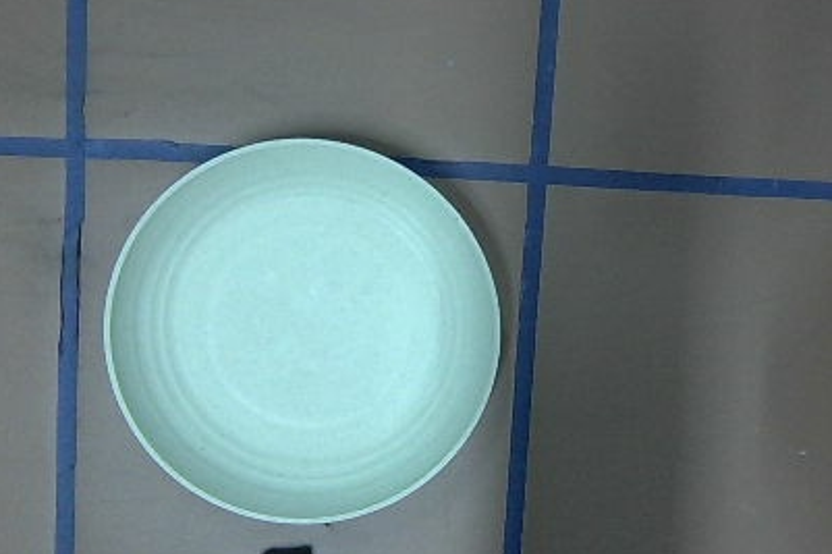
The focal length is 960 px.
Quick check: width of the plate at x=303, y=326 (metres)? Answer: 0.202 m.
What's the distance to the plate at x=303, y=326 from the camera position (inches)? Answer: 20.2 in.
